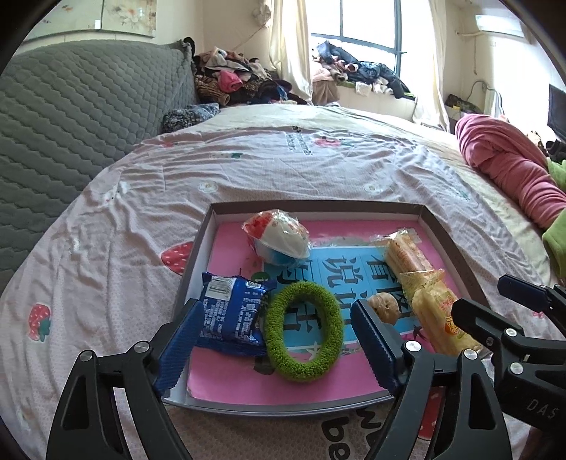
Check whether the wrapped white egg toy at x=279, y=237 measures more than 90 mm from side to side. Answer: No.
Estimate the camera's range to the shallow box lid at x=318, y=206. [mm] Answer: 277 mm.
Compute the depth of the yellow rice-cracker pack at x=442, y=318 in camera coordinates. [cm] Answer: 12.9 cm.
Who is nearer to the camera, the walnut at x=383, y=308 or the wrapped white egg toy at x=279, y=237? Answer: The walnut.
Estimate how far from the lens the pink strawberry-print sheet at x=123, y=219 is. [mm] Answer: 293 mm.
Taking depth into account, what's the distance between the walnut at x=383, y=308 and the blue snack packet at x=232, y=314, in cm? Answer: 12.4 cm.
